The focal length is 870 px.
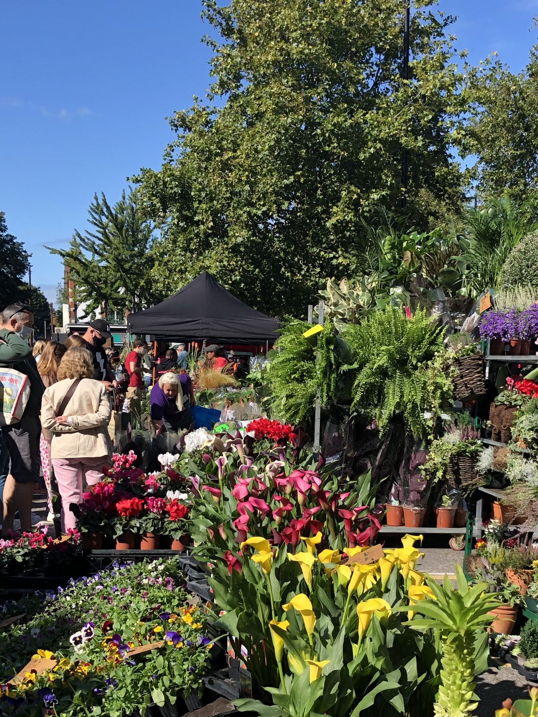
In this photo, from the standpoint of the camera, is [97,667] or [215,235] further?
[215,235]

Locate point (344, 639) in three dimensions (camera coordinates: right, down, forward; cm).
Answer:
(18, 69, 207)

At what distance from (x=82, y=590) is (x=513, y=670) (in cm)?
229

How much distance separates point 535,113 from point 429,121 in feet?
9.87

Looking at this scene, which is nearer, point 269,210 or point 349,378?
point 349,378

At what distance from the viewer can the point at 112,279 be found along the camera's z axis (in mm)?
35195

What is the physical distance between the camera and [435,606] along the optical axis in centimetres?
141

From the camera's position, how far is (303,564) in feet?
7.40

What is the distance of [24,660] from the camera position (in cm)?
357

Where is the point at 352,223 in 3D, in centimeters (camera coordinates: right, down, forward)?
(193, -309, 2052)

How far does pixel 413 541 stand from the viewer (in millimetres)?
2407

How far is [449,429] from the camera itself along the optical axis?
256 inches

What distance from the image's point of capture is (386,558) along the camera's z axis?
2.33m

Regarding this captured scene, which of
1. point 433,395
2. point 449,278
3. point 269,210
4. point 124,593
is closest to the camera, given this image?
point 124,593

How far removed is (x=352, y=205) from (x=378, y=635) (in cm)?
1917

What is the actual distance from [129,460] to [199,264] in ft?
50.4

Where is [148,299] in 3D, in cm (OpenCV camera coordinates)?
(-450, -218, 3329)

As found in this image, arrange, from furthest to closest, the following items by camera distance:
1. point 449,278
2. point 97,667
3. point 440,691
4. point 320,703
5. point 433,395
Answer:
point 449,278 > point 433,395 > point 97,667 > point 320,703 > point 440,691

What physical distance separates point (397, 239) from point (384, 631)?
6.62m

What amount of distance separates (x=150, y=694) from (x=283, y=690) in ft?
3.87

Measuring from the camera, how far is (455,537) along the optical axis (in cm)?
689

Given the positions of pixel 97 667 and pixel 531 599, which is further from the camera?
pixel 531 599

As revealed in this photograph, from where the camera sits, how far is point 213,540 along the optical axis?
3220mm
